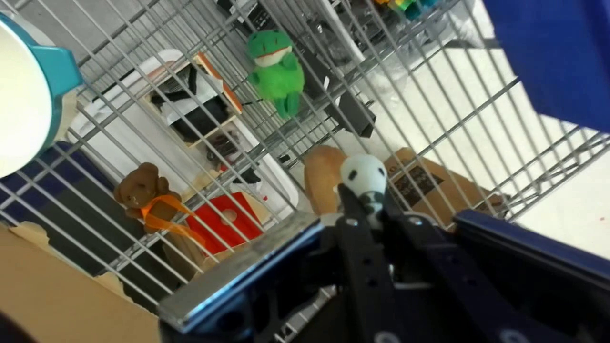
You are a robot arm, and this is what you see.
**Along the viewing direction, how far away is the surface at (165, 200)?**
30.7 cm or so.

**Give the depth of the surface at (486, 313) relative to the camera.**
8.0 cm, roughly.

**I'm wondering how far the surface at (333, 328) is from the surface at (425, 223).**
I'd say 6.1 cm.

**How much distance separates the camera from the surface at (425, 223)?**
That's 13.0 cm.

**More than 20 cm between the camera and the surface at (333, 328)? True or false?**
False.

